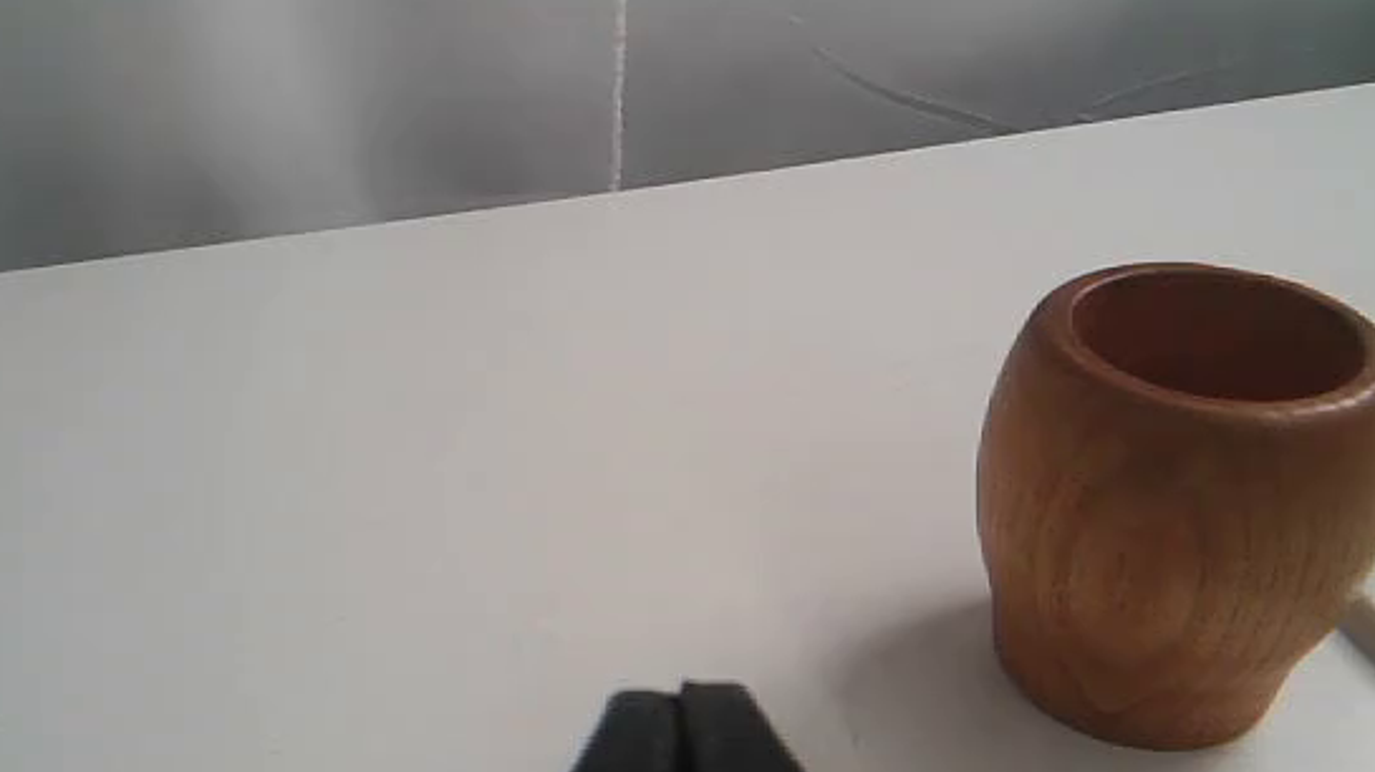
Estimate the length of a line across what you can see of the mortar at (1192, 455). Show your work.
Actual size: about 12.6 cm
Endpoints: (1144, 748), (1224, 268)
Size in pixels = sqrt((1224 - 1144)^2 + (748 - 268)^2) = 487 px
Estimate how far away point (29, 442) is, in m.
0.506
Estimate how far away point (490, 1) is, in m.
0.624
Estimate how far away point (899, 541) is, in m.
0.404
